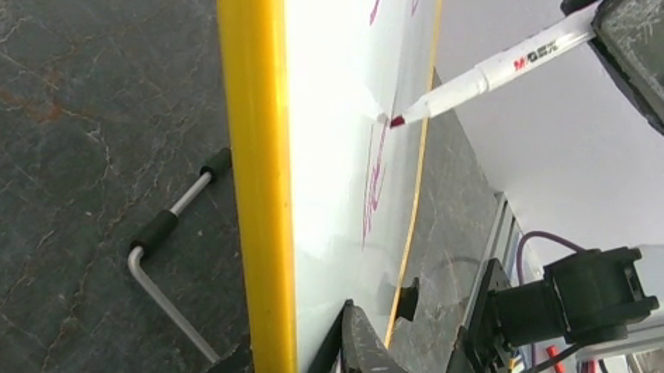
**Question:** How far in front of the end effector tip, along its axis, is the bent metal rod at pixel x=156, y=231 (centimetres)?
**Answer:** It's 9.0 centimetres.

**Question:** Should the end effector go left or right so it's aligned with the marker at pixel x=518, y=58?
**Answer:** Right.

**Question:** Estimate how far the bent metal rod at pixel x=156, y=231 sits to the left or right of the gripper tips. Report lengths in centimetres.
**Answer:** Looks like 7.1 centimetres left.

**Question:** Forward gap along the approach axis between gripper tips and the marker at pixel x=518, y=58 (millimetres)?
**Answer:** 80 millimetres more.

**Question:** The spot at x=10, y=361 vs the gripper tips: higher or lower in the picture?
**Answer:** In the picture, the spot at x=10, y=361 appears lower than the gripper tips.

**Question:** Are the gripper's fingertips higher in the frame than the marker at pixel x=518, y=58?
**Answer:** No.

